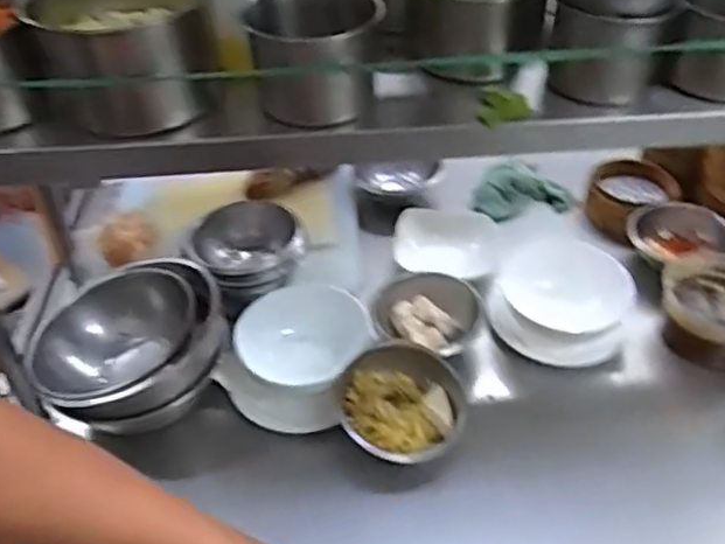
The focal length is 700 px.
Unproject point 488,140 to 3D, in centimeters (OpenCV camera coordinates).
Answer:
(11.5, -12.0, 62.7)

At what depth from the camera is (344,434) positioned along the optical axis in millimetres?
837

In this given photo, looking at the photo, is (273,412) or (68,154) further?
(273,412)

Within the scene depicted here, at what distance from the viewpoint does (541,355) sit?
3.028 feet

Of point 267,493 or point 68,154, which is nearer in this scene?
point 68,154

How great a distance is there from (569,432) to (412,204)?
0.411 m

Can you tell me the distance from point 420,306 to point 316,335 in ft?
0.470

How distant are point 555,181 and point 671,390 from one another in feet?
1.412

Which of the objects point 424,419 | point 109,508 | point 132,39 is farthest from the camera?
point 424,419

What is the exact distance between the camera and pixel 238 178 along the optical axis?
1.112m

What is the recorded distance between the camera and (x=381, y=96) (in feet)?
2.176

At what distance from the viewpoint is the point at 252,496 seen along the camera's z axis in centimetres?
83.1

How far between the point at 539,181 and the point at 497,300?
1.015 feet

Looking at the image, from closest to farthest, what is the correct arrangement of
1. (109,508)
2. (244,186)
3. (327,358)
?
1. (109,508)
2. (327,358)
3. (244,186)

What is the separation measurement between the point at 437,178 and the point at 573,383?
1.254ft

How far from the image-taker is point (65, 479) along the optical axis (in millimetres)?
431

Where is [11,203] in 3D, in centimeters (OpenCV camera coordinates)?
(-63.7, -12.7, 132.0)

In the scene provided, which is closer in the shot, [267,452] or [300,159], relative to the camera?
[300,159]

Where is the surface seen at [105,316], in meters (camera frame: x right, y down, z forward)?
(-0.306, 0.052, 0.874)

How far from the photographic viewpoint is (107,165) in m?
0.624

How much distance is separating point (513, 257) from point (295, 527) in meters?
0.440

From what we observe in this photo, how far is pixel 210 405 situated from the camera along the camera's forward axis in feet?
2.886

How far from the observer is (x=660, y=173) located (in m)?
1.101
